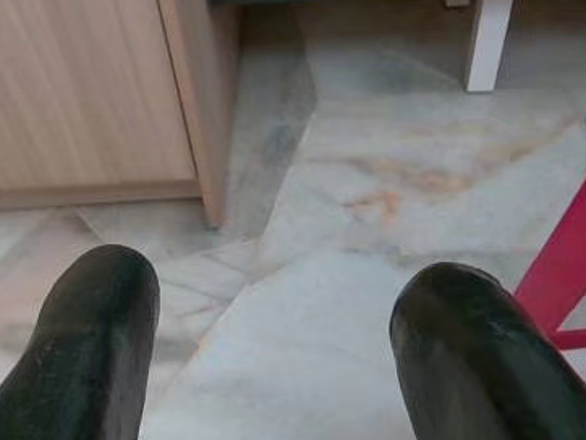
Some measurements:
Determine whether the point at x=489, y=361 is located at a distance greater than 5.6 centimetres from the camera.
yes
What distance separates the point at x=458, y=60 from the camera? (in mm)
roughly 1069 millimetres
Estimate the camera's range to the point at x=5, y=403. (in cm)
roughly 6.1 centimetres
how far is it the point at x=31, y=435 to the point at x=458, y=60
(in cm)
roughly 108.3 centimetres
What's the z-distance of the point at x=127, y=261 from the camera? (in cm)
roughly 9.7 centimetres
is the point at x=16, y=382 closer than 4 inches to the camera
yes
